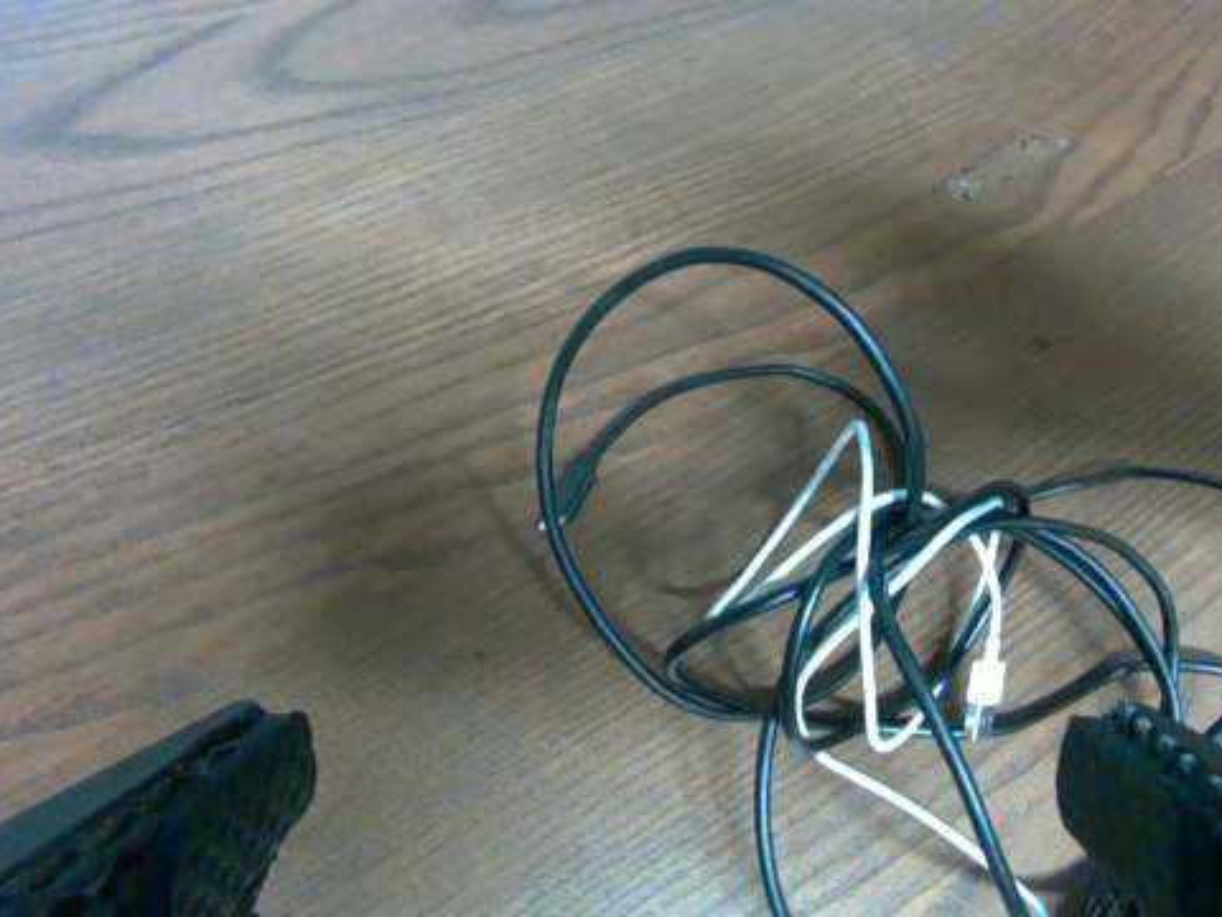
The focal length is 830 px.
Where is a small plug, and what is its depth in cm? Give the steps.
Position in the image: (983, 689)
Endpoints: (978, 738), (988, 657)
Size in the image = √((988 − 978)² + (738 − 657)²) = 82 px
Real size ≈ 2.9 cm
Depth = focal length × real size ÷ size in the image = 830 × 2.9 ÷ 82 = 29.4 cm
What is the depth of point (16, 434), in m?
0.28
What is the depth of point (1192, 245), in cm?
41.1
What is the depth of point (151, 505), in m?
0.28
